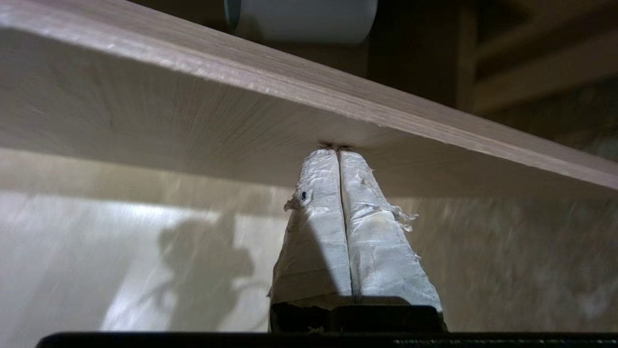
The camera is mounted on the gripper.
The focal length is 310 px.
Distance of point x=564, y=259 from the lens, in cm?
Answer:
23.9 cm
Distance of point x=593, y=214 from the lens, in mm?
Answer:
225 mm
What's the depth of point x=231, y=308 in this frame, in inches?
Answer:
19.3 in
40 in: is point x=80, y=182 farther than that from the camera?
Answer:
no
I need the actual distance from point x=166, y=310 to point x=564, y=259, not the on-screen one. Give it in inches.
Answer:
18.9 in
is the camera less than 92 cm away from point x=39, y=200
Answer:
yes
